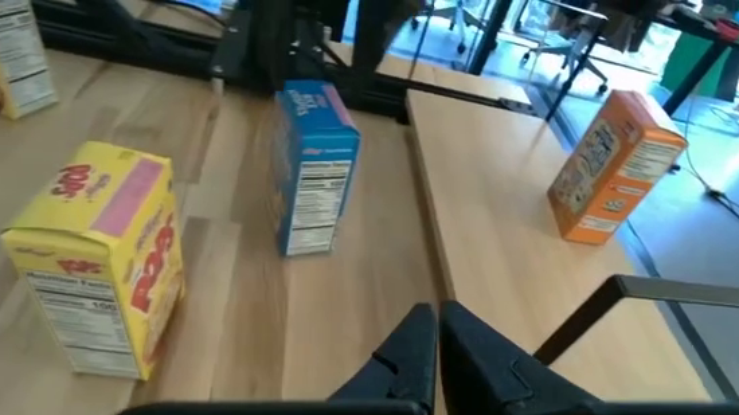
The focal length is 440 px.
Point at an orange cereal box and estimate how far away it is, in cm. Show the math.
Position in the image: (612, 160)
Opposite edges: (577, 142), (643, 198)
Apparent size = sqrt((643 - 577)^2 + (198 - 142)^2) = 87 px
Real size: about 7.6 cm
Distance from the camera = focal length * real size / apparent size = 440 * 7.6 / 87 = 38.4 cm
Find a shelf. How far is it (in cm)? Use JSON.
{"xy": [526, 309], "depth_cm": 33.7}
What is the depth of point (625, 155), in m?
0.347
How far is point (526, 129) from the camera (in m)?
0.548
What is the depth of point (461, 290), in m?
0.332
